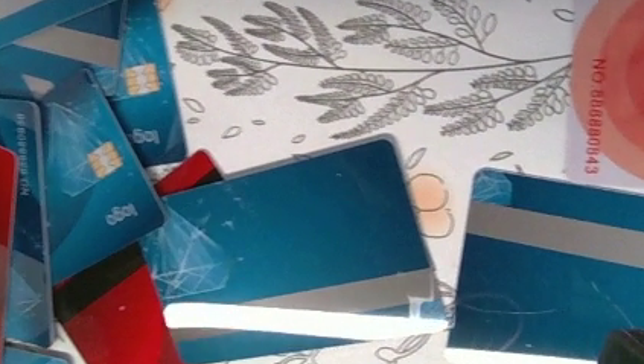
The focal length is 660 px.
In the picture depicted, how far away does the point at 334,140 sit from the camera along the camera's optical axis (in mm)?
176

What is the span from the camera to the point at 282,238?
0.615 ft

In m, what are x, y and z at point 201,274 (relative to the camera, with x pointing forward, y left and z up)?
(0.199, 0.037, -0.028)

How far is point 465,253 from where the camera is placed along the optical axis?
17.2 centimetres

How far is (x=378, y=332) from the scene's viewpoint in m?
0.185

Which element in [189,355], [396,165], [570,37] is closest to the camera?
[570,37]

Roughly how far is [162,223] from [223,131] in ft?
0.117

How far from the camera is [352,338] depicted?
0.188 meters

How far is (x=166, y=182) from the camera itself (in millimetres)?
196

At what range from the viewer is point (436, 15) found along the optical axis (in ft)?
0.528

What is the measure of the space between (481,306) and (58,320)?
14.0 centimetres

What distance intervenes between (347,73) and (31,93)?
0.346 feet

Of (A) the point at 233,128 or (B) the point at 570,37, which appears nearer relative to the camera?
(B) the point at 570,37

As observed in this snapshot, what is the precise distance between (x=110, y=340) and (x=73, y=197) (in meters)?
0.049

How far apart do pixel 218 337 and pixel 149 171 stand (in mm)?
55

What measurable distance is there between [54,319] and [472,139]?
0.151 meters

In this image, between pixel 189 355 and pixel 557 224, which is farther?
pixel 189 355

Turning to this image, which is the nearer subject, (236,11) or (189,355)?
(236,11)

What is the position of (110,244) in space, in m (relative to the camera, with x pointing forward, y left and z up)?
(0.206, 0.067, -0.020)

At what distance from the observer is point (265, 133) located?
0.182 m

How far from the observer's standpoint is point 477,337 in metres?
0.177

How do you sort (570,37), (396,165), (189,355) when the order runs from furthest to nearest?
(189,355)
(396,165)
(570,37)

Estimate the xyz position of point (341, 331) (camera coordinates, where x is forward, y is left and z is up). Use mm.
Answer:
(189, -5, -42)
